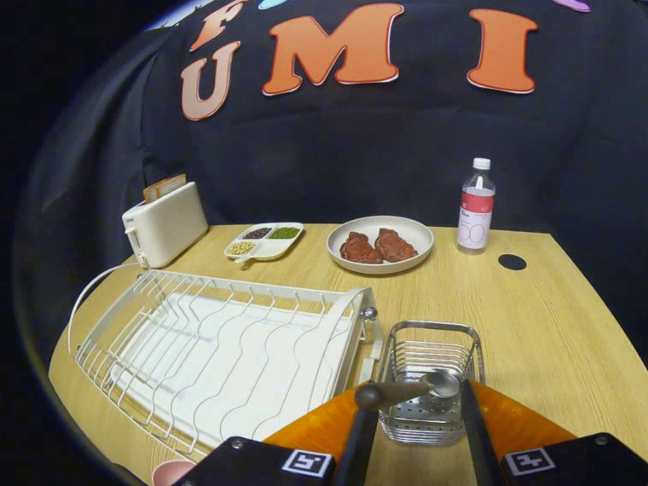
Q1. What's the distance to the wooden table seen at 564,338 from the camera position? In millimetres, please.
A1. approximately 224 mm

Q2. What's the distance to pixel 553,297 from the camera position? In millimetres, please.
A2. approximately 298 mm

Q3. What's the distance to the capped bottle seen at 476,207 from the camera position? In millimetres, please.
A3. approximately 416 mm

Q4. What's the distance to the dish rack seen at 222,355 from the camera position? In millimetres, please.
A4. approximately 300 mm

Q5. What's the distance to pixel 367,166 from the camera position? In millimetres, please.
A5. approximately 621 mm

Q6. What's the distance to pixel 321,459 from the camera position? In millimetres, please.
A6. approximately 61 mm

